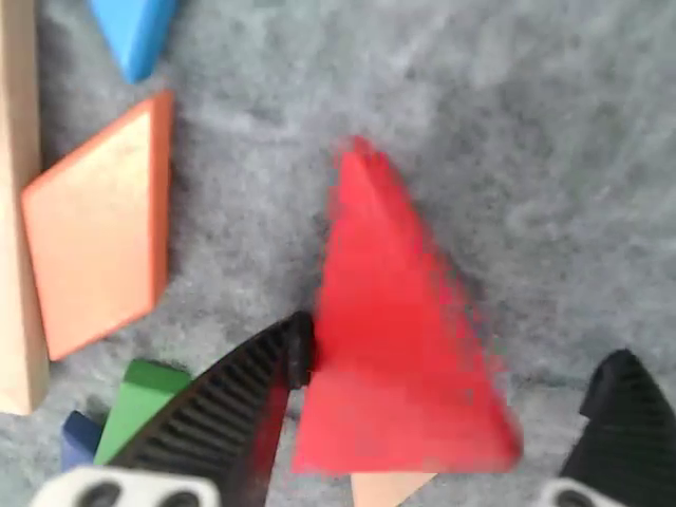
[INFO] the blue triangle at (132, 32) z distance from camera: 0.076 metres
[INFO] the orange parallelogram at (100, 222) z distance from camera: 0.095 metres
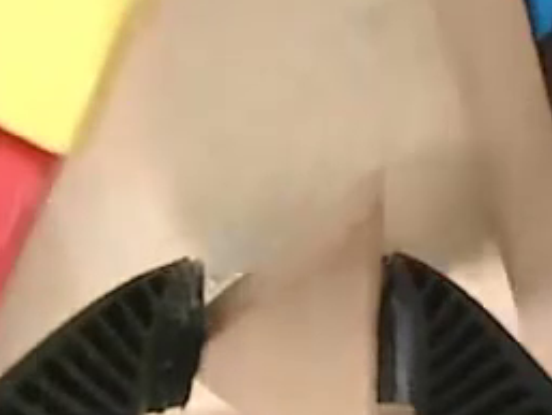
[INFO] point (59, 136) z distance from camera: 0.127 metres
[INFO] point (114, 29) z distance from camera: 0.123 metres
